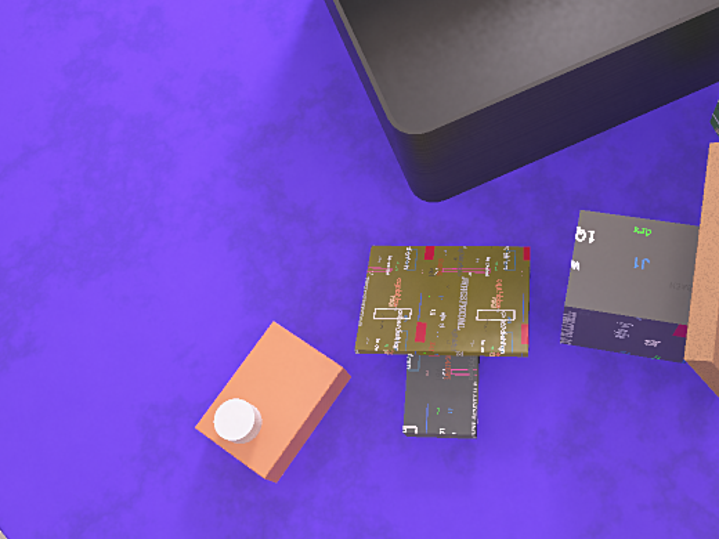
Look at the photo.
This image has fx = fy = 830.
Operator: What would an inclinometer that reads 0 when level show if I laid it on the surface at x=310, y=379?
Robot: approximately 0 degrees
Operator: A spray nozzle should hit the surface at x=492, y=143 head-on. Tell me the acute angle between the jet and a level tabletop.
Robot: approximately 0 degrees
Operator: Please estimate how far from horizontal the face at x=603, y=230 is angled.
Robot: approximately 0 degrees
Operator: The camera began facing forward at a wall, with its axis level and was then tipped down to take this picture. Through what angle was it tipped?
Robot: approximately 67 degrees
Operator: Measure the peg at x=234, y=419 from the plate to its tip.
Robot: approximately 1.3 cm
